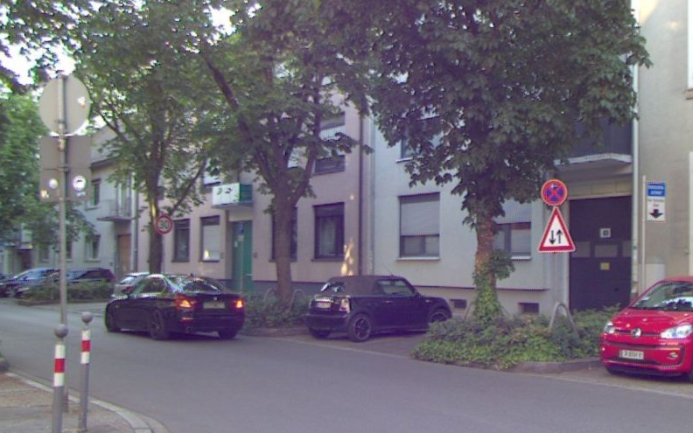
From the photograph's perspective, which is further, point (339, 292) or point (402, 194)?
point (402, 194)

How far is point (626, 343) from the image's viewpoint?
12.2 m

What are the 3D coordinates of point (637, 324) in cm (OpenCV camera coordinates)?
(422, 150, 1226)

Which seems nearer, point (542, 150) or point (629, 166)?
point (542, 150)

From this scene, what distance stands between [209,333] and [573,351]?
8.09 meters

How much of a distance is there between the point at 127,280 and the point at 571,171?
51.8 ft

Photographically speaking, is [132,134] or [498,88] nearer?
[498,88]

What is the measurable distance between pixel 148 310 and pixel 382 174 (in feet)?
35.5

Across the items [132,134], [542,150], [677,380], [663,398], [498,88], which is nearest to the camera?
[663,398]

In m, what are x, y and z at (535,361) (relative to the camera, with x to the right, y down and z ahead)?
(2.96, 2.19, 13.33)

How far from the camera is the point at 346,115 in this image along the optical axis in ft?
96.9

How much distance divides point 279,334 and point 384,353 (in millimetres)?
4524

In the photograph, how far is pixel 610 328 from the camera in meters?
12.5

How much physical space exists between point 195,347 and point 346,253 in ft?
46.1

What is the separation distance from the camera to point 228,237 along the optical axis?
3756 centimetres

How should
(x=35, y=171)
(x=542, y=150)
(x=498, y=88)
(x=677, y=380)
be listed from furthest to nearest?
1. (x=542, y=150)
2. (x=498, y=88)
3. (x=677, y=380)
4. (x=35, y=171)

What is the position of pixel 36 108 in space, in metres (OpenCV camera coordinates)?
(-3.24, -1.08, 9.21)

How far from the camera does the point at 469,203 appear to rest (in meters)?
14.8

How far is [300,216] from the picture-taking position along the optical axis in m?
31.9

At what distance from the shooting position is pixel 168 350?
15268 millimetres

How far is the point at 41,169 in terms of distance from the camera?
9156 millimetres

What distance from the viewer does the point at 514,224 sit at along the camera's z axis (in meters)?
23.1

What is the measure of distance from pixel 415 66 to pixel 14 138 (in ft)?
130
